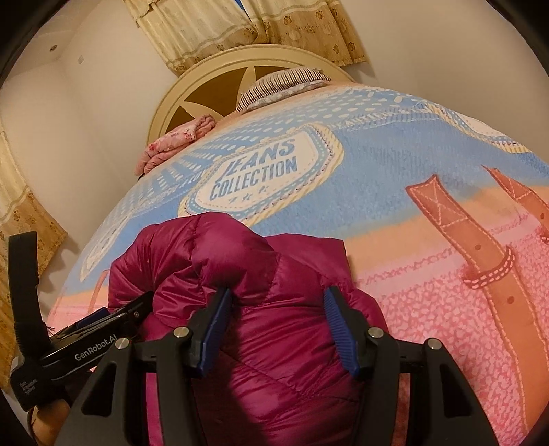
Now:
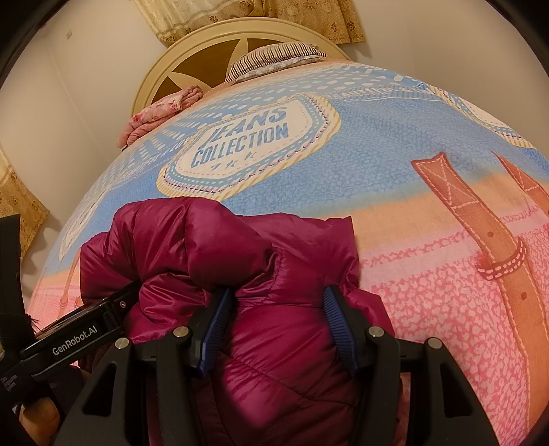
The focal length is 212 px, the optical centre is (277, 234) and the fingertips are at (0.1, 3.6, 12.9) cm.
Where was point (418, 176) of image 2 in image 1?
[411, 201]
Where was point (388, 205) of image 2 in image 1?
[383, 230]
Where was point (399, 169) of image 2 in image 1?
[394, 196]
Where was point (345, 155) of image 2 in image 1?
[347, 187]
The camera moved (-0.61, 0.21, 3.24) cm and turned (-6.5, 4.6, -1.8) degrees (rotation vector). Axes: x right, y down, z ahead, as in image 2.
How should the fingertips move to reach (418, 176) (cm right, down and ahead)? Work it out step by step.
Match in image 1: (411, 201)
Lens distortion: too large to triangulate
Depth by eye ≈ 16.4 cm
Right of the camera ≈ 13.4 cm
Down from the camera ≈ -5.6 cm
Offset = (right, down, depth) − fingertips = (13.4, -5.6, 16.4) − (0.1, 3.6, 12.9) = (13.3, -9.2, 3.5) cm
Would closing now pinch that exact spot? no
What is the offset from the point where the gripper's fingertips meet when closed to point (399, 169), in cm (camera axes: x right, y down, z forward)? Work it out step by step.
Match in image 1: (394, 196)
Lens distortion: too large to triangulate
Depth by eye ≈ 17.8 cm
Right of the camera ≈ 12.1 cm
Down from the camera ≈ -6.5 cm
Offset = (right, down, depth) − fingertips = (12.1, -6.5, 17.8) − (0.1, 3.6, 12.9) = (12.0, -10.1, 4.9) cm
Would closing now pinch that exact spot? no
